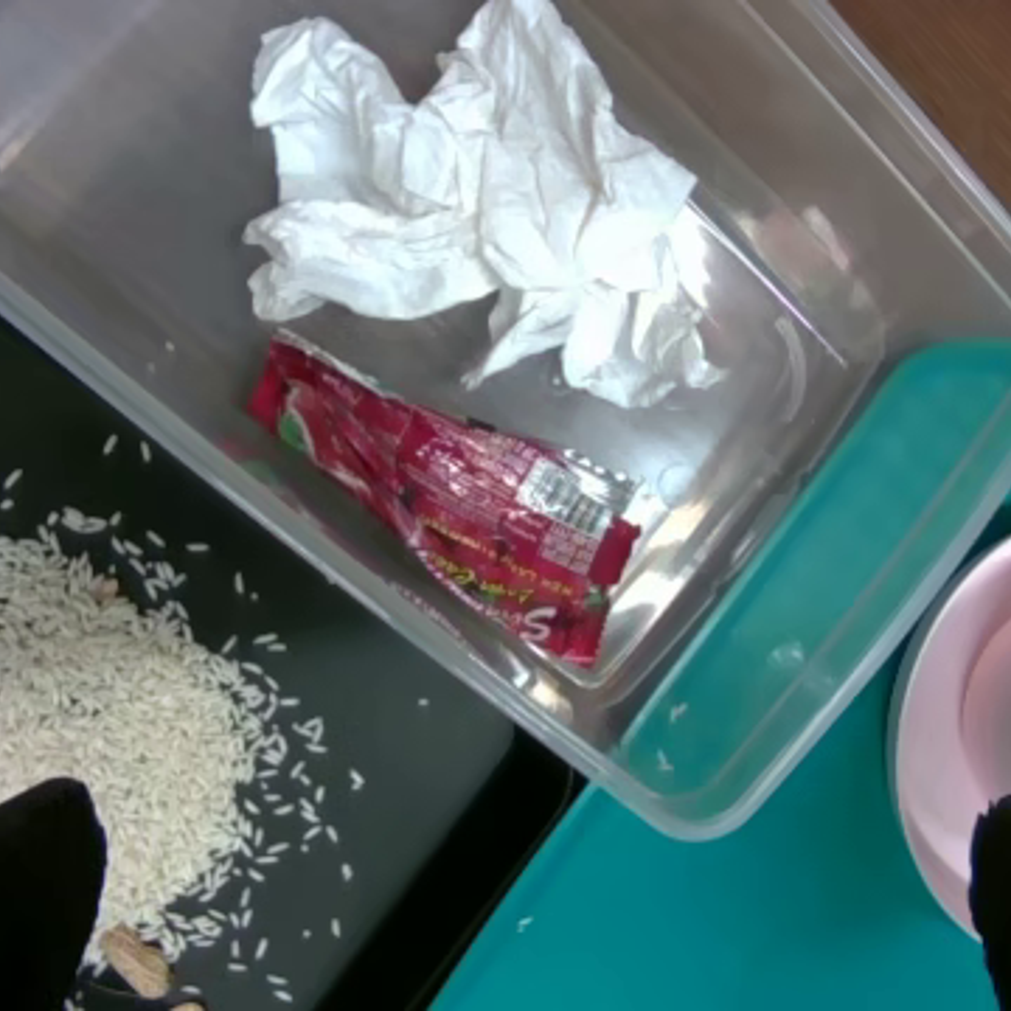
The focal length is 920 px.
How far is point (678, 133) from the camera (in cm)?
31.9
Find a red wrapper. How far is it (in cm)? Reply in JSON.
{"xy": [492, 501], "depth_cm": 30.3}
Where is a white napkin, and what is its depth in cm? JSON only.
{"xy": [467, 195], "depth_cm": 26.2}
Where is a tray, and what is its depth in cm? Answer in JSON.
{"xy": [779, 916], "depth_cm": 35.5}
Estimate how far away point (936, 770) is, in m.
0.349
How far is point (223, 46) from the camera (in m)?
0.289
